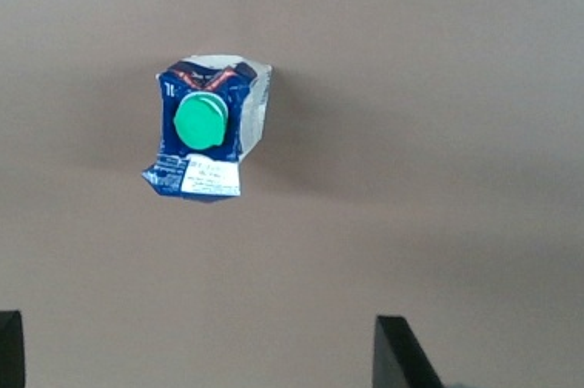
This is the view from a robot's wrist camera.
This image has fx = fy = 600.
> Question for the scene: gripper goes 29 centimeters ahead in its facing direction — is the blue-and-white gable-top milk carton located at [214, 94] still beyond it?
no
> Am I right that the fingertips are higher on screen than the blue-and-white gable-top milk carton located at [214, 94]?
no
